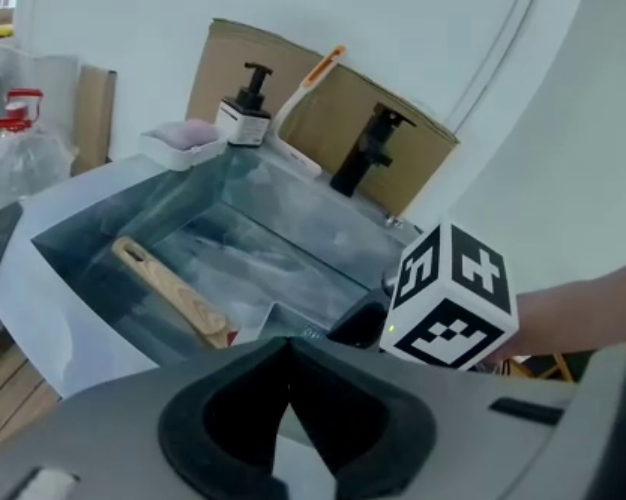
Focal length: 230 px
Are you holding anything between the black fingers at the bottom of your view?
No, nothing can be seen held between your black fingers.
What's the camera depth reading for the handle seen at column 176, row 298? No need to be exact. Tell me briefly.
Measured from the camera, the handle seen at column 176, row 298 is 20 centimetres away.
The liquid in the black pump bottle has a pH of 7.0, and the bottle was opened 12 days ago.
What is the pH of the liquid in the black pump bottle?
The liquid in the black pump bottle has a pH of 7.0.
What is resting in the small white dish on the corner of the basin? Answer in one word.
Sponge
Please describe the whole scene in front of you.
You are looking at a sink basin with a wooden-handled item lying inside it, and a pump bottle, an orange and white brush and a black faucet along its back edge. Cardboard leans against the white wall behind it. On the right, a person's arm reaches in beside a white cube with black square markings.
